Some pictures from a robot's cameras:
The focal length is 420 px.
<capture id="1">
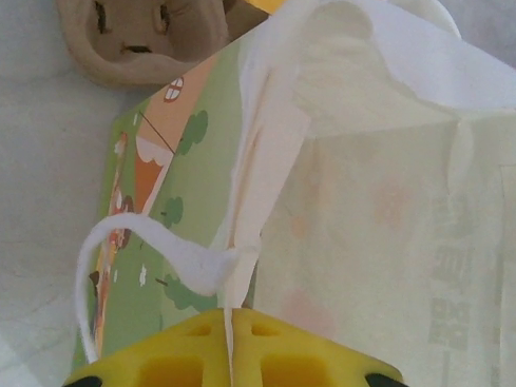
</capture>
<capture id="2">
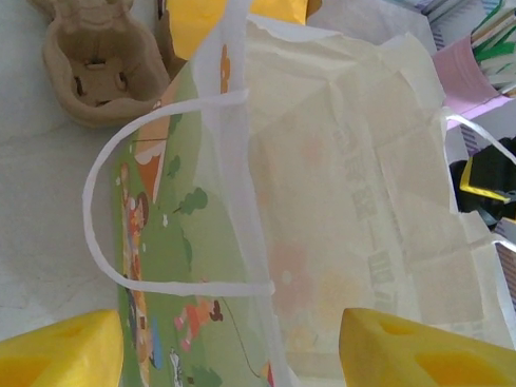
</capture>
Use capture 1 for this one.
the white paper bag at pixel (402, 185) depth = 22.3 centimetres.
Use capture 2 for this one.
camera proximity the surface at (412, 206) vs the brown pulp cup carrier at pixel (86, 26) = The surface at (412, 206).
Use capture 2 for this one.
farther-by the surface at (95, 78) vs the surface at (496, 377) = 32.4 centimetres.
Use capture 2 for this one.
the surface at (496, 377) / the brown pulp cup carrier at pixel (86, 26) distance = 39.3 centimetres.
